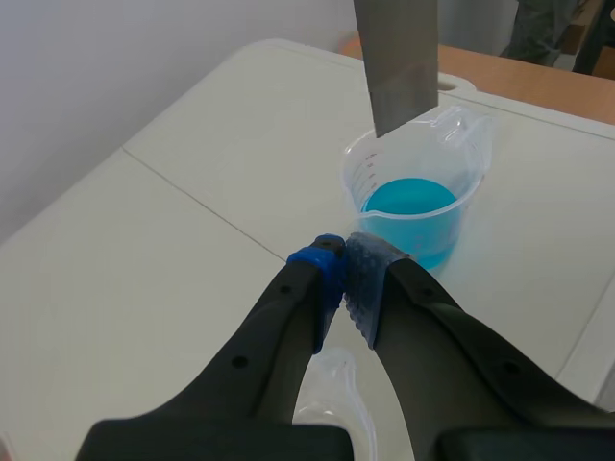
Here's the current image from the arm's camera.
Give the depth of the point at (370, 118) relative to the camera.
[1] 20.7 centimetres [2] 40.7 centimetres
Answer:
2
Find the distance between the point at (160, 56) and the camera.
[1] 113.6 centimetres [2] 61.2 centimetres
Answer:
2
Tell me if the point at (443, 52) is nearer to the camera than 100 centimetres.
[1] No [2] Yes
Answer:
2
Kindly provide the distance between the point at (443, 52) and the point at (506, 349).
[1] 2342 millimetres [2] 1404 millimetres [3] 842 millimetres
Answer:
3
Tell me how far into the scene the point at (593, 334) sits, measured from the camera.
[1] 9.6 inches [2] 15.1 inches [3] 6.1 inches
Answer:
1
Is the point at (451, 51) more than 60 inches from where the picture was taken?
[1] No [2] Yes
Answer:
1
